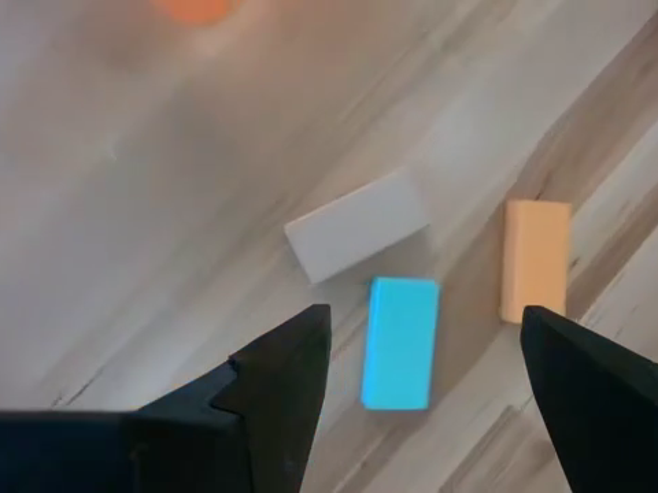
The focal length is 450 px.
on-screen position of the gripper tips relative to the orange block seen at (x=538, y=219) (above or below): below
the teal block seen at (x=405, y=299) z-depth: 204mm
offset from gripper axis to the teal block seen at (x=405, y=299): left: 5mm, then down: 35mm
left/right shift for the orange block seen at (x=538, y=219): right: 60mm
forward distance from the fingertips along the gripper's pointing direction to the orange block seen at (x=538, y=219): 114mm
